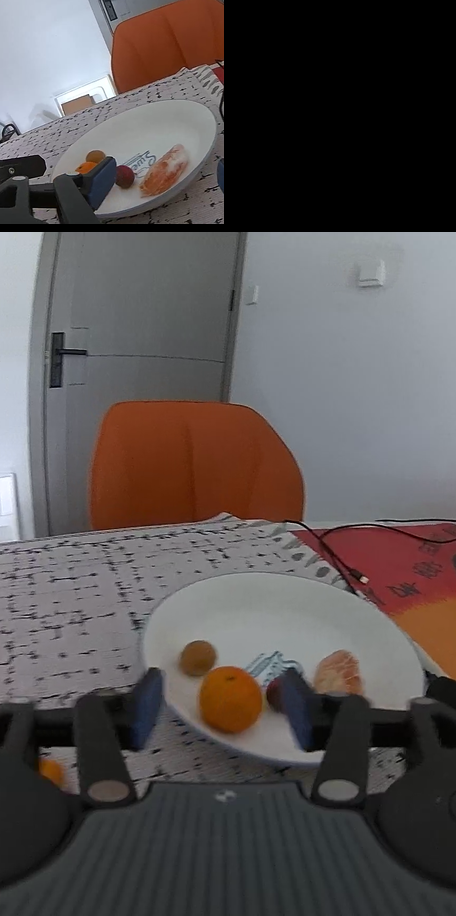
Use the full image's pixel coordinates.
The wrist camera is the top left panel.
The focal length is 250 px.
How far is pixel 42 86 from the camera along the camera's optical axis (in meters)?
1.89

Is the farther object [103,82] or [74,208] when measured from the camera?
[103,82]

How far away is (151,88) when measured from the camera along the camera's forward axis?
52.1cm

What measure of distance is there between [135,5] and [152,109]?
56.31 inches

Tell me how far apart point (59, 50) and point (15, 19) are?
1.450 ft

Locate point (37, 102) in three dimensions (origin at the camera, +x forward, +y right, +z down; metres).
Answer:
(1.943, -0.605, -0.072)

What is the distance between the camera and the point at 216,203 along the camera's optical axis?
0.637 ft

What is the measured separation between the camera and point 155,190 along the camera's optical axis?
0.23 meters

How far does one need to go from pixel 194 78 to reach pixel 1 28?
5.744 ft

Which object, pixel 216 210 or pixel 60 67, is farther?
pixel 60 67

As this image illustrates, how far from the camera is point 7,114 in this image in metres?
2.01

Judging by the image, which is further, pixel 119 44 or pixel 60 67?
pixel 60 67

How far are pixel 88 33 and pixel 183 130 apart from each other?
1.54m

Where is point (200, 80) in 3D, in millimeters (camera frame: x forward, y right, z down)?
(440, 162, -58)

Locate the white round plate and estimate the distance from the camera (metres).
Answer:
(192, 122), 0.288 metres

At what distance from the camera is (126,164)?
1.010 feet

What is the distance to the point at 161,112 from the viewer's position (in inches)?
13.28

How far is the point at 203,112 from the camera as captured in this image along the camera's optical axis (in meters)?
0.28

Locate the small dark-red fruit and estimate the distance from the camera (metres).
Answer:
[124,175], 0.258 metres
